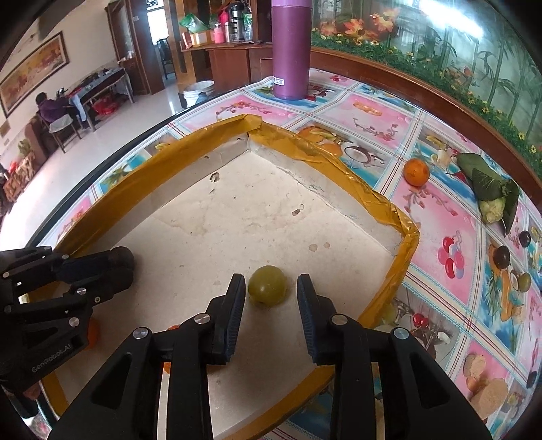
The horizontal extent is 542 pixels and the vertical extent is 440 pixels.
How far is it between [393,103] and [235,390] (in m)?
0.46

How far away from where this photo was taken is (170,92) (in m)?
2.55

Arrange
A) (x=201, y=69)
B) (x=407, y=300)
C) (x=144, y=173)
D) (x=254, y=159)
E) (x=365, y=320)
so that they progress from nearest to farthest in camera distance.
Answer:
(x=365, y=320)
(x=407, y=300)
(x=144, y=173)
(x=254, y=159)
(x=201, y=69)

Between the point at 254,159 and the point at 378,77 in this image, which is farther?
the point at 378,77

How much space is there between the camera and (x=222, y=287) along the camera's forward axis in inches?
5.48

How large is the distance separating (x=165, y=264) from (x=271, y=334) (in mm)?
97

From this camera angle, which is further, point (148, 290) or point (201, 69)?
point (201, 69)

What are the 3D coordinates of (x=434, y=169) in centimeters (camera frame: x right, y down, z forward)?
(22.6, -7.7, 21.1)

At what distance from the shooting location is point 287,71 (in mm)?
271

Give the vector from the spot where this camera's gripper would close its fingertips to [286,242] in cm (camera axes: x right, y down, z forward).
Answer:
(1.1, -2.4, 2.7)

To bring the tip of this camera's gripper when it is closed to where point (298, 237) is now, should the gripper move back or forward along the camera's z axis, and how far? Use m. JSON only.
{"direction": "forward", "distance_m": 0.029}

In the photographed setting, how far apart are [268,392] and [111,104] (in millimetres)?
4278

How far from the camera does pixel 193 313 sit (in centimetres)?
12.8

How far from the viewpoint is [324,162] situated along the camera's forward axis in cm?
15.4

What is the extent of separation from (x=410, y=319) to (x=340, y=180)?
12.1cm

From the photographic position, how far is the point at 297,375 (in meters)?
0.10

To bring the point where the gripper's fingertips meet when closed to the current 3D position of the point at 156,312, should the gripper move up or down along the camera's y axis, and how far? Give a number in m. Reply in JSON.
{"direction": "down", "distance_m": 0.027}

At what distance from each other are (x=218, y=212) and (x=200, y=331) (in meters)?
0.12

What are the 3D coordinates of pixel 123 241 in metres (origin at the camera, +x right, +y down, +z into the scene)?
(-0.135, 0.015, 0.159)

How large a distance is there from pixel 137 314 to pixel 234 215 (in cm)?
11.4

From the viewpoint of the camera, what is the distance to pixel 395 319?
120 mm

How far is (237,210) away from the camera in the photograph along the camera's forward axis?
17.3 centimetres

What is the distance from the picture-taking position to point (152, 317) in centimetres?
12.5

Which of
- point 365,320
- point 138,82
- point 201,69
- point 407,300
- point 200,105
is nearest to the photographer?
point 365,320

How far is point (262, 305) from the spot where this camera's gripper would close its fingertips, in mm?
17

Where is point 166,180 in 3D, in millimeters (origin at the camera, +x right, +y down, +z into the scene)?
(-91, -40, 166)

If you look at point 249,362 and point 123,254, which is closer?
point 249,362
